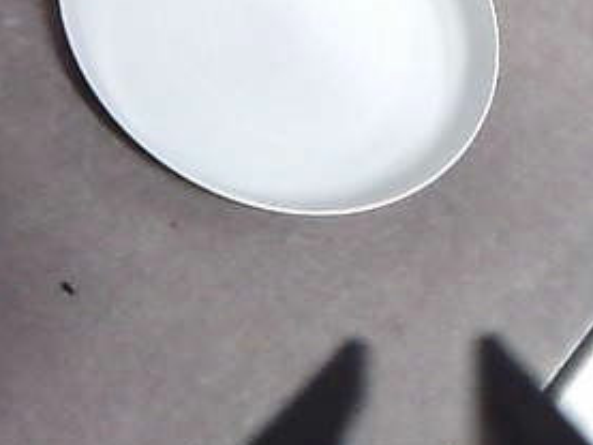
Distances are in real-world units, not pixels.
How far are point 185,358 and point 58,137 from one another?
0.094 m

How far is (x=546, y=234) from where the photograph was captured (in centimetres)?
42.1

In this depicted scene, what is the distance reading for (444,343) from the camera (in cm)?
39.1

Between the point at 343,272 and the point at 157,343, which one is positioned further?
the point at 343,272

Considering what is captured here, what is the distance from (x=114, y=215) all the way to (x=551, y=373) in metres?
0.186

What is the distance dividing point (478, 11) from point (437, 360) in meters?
0.159

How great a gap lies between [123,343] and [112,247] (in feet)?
0.115

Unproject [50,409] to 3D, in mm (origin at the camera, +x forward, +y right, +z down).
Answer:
(344, -80, 61)

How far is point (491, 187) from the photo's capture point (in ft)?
1.379

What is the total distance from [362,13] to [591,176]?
13.0 cm

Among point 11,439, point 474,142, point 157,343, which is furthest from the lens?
point 474,142

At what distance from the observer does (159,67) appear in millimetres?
387

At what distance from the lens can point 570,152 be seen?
439 mm

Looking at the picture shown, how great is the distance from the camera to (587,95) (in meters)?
0.452

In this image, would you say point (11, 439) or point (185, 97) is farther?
point (185, 97)

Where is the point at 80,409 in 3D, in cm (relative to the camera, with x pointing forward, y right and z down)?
(34.7, -7.1, 6.2)

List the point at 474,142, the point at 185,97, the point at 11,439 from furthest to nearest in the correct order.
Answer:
the point at 474,142 > the point at 185,97 > the point at 11,439

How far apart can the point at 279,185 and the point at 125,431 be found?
0.105 m

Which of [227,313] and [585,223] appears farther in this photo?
[585,223]

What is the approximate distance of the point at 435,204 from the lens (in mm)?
410

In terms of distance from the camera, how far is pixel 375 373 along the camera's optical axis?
1.247ft

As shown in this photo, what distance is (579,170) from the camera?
17.19 inches

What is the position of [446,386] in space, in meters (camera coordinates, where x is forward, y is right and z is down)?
(0.386, 0.059, 0.065)
